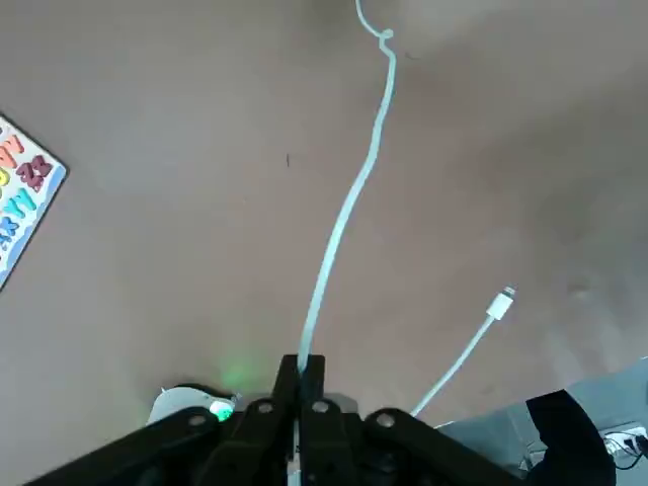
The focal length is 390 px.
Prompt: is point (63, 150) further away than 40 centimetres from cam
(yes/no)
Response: yes

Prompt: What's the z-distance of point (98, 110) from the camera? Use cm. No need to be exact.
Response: That's 56 centimetres.

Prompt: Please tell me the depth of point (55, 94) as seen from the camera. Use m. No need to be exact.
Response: About 0.55 metres.

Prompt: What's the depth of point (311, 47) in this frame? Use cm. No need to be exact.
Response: About 50 centimetres from the camera.

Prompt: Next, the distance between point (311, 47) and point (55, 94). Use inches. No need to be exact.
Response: Looks like 15 inches.

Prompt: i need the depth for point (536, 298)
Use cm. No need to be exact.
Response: I'd say 58 centimetres.

